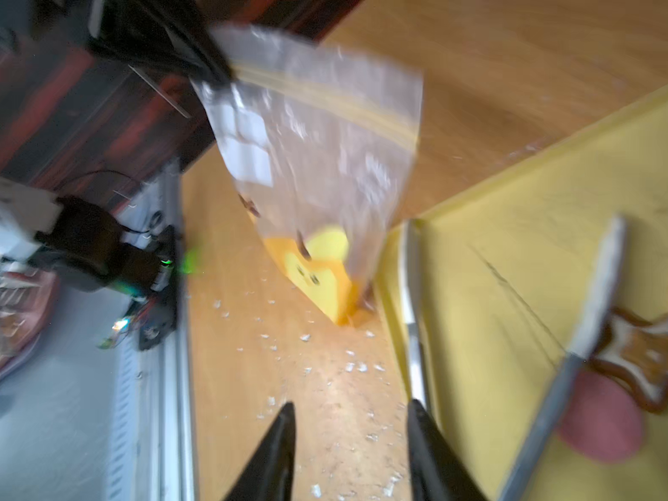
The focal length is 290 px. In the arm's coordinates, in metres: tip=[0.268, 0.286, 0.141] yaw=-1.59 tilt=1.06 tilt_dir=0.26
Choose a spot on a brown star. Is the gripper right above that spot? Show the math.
Brown star: at (655, 358)
Going straight down, the gripper lands at: (430, 426)
Error right in the picture ≈ 0.122 m
Error up in the picture ≈ 0.027 m
Picture right, in the arm's axes = (cos(yaw), sin(yaw)) = (cos(-1.59), sin(-1.59)) = (-0.019, -1.000)
Picture up, in the arm's axes = (-sin(yaw), cos(yaw)) = (1.000, -0.019)
Move = error right × picture right + error up × picture up = 0.122 × (-0.019, -1.000) + 0.027 × (1.000, -0.019) = (0.025, -0.123) m
New position = tip + move = (0.268, 0.286) + (0.025, -0.123) = (0.293, 0.163) m
Distance to move = √(0.025² + (-0.123)²) = 0.126 m
Lined up (within 0.02 m)? 0.126 ≥ 0.02, so no
